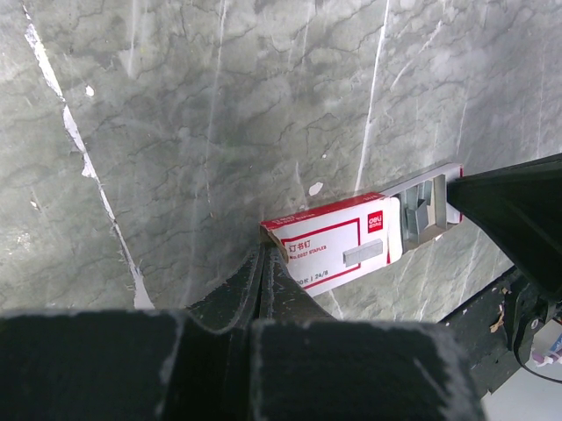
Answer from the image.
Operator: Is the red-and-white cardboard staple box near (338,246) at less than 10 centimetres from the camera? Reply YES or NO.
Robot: NO
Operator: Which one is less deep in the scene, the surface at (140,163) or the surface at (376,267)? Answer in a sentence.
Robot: When the surface at (140,163) and the surface at (376,267) are compared by distance to the camera, the closer is the surface at (140,163).
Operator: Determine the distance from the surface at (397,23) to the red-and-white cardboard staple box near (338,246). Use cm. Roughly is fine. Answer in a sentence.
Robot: In the real scene, the surface at (397,23) and the red-and-white cardboard staple box near (338,246) are separated by 11 centimetres, point to point.
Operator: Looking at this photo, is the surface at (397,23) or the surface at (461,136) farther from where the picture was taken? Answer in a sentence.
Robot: Of the surface at (397,23) and the surface at (461,136), the one farther from the camera is the surface at (461,136).
